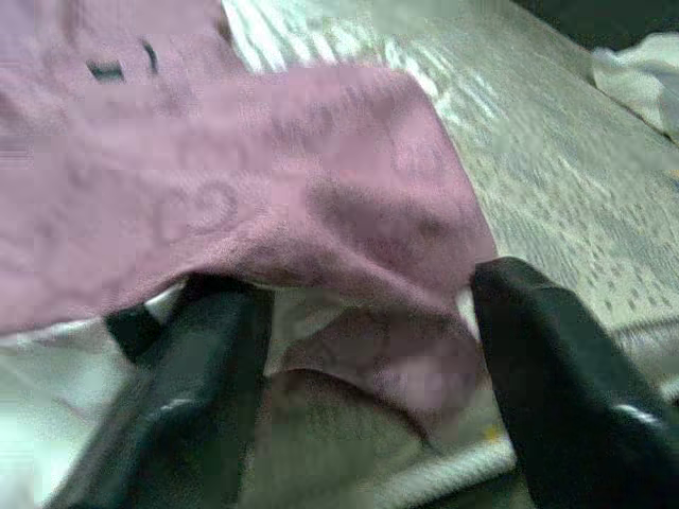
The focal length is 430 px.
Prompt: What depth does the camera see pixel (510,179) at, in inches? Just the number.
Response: 16

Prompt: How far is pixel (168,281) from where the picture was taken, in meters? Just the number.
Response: 0.07

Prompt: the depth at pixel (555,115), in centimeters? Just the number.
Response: 61

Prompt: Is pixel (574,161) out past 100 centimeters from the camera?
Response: no

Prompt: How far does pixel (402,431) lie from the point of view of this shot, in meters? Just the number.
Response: 0.20

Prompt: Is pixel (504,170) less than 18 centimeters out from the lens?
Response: no

